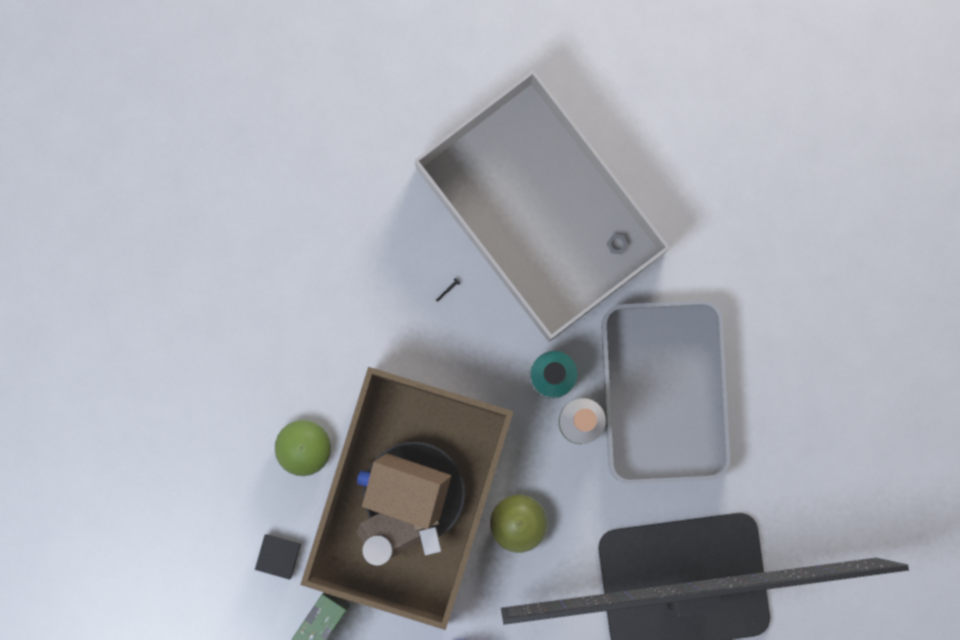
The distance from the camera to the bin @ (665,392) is 4.33 meters.
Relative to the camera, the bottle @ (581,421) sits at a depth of 4.10 meters.
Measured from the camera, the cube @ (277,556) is 4.27 meters away.
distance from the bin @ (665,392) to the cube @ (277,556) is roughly 0.57 meters
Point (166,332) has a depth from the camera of 4.34 meters.
